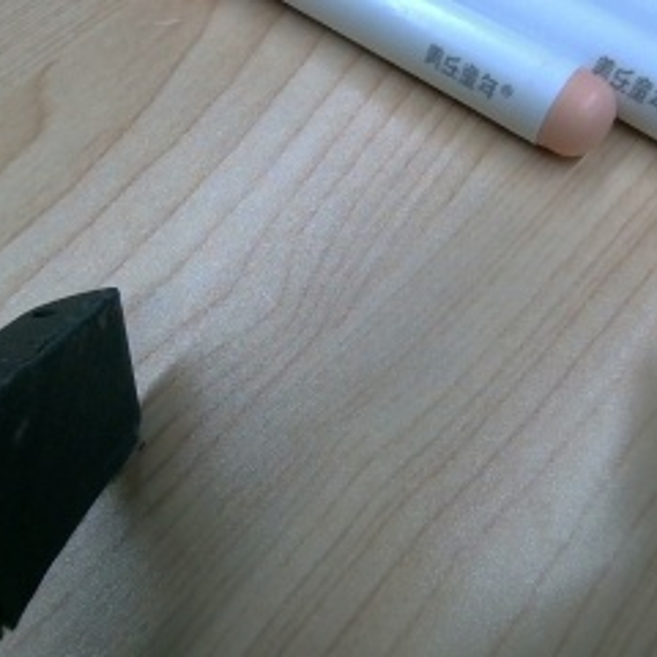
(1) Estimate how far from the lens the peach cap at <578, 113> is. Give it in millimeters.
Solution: 104 mm.
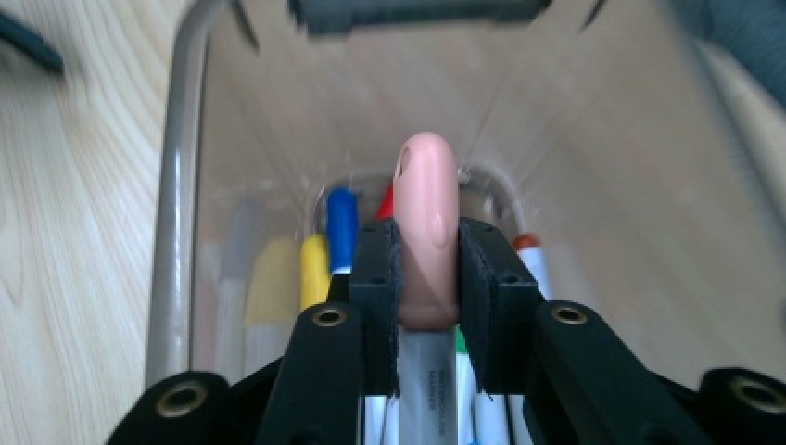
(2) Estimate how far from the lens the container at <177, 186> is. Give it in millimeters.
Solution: 103 mm.
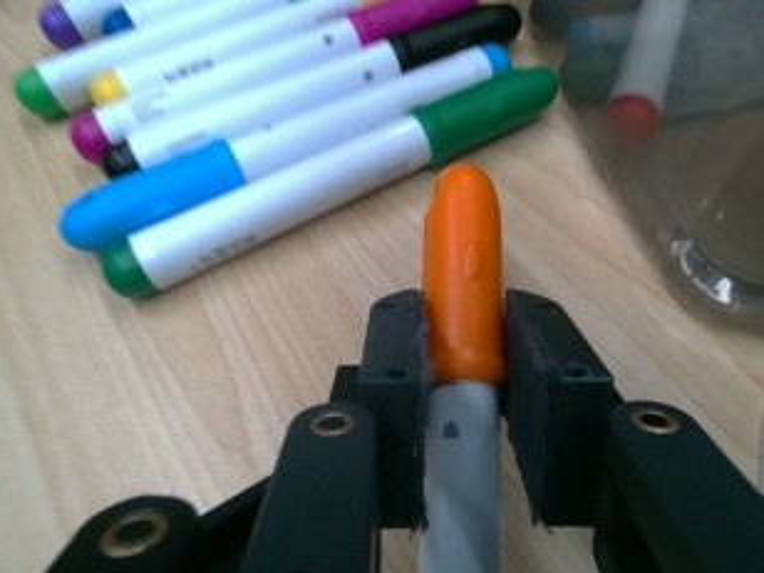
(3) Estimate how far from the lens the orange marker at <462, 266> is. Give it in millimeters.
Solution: 101 mm.
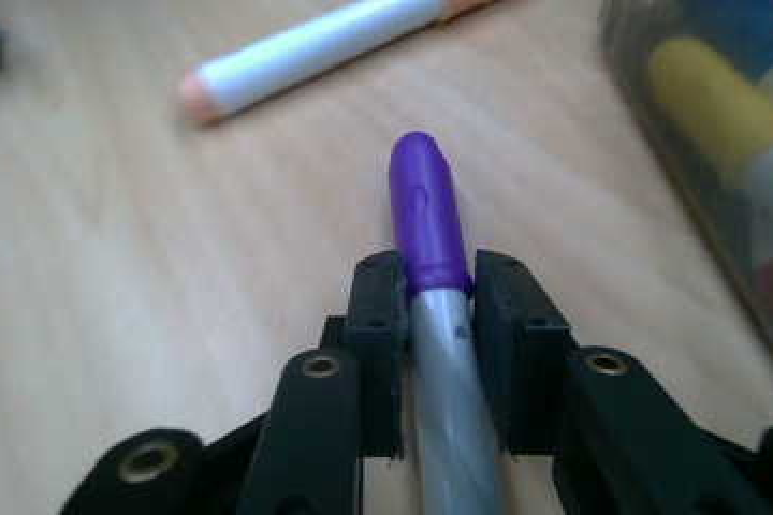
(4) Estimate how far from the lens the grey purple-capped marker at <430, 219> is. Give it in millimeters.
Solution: 95 mm.
